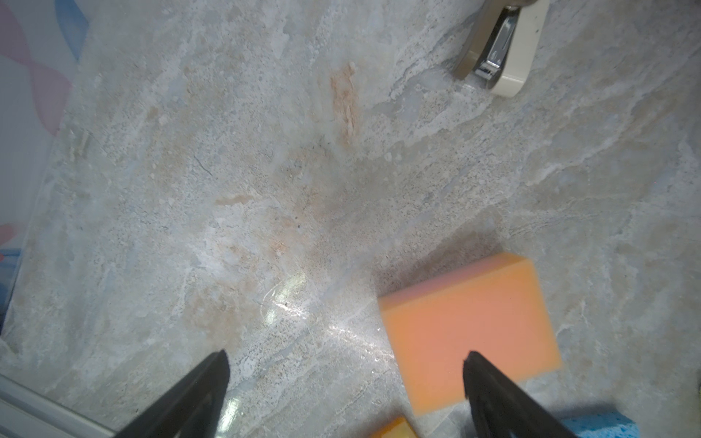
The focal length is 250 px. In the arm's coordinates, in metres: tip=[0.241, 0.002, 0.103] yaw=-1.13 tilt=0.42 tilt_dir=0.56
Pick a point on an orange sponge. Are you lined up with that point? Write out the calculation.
Orange sponge: at (478, 309)
Where the gripper would land: (348, 289)
Error right in the picture ~ 0.083 m
Error up in the picture ~ -0.002 m
Picture right, in the arm's axes = (cos(yaw), sin(yaw)) = (cos(-1.13), sin(-1.13)) = (0.427, -0.904)
Picture up, in the arm's axes = (-sin(yaw), cos(yaw)) = (0.904, 0.427)
Move = error right * picture right + error up * picture up = 0.083 * (0.427, -0.904) + (-0.002) * (0.904, 0.427) = (0.034, -0.076) m
Goal = tip + move = (0.241, 0.002) + (0.034, -0.076) = (0.275, -0.074) m
Distance to move = sqrt(0.034**2 + (-0.076)**2) = 0.083 m
Lined up (within 0.02 m)? 0.083 >= 0.02, so no
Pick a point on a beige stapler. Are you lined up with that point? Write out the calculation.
Beige stapler: at (497, 53)
Where the gripper would land: (348, 289)
Error right in the picture ~ 0.094 m
Error up in the picture ~ 0.148 m
Picture right, in the arm's axes = (cos(yaw), sin(yaw)) = (cos(-1.13), sin(-1.13)) = (0.427, -0.904)
Picture up, in the arm's axes = (-sin(yaw), cos(yaw)) = (0.904, 0.427)
Move = error right * picture right + error up * picture up = 0.094 * (0.427, -0.904) + 0.148 * (0.904, 0.427) = (0.174, -0.022) m
Goal = tip + move = (0.241, 0.002) + (0.174, -0.022) = (0.415, -0.020) m
Distance to move = sqrt(0.174**2 + (-0.022)**2) = 0.175 m
Lined up (within 0.02 m)? 0.175 >= 0.02, so no
